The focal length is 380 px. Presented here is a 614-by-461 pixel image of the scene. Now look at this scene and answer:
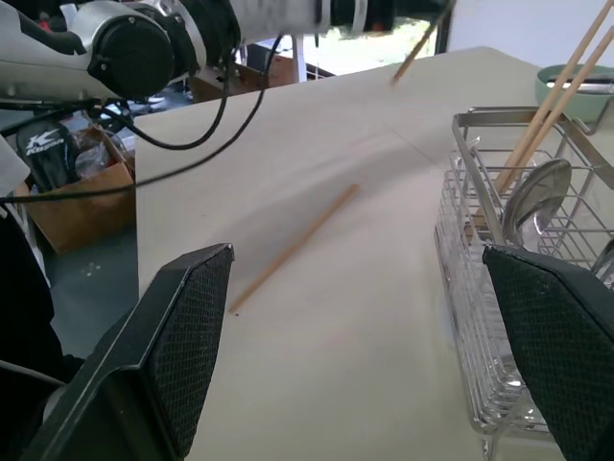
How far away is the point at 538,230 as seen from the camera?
8.37 inches

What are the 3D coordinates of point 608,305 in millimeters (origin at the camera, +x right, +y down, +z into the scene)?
(52, 13, 64)

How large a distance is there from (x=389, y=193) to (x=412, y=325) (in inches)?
7.48

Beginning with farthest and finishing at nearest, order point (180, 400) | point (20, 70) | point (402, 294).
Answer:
point (402, 294) → point (20, 70) → point (180, 400)

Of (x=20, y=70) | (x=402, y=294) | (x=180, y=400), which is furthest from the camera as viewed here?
(x=402, y=294)

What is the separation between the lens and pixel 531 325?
0.258ft

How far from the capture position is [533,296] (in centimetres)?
7.8

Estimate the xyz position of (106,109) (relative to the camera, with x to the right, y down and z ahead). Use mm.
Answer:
(-160, -99, 306)

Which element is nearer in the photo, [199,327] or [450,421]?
[199,327]

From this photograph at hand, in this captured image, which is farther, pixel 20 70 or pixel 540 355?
pixel 20 70

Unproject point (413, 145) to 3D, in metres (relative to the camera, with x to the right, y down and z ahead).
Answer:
(0.160, -0.123, 0.544)

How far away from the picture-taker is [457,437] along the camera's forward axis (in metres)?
0.250

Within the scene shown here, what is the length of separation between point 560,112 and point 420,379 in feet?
0.765

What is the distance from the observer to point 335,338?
316 millimetres

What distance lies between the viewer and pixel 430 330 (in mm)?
315

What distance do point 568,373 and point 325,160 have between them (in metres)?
0.479

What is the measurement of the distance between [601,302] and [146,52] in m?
0.298

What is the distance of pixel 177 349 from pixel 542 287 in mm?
71

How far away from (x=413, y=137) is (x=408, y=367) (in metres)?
0.372

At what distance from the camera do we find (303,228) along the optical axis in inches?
16.68

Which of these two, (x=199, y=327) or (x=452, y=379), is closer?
(x=199, y=327)

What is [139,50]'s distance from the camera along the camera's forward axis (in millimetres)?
268

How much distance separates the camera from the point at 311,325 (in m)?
0.328
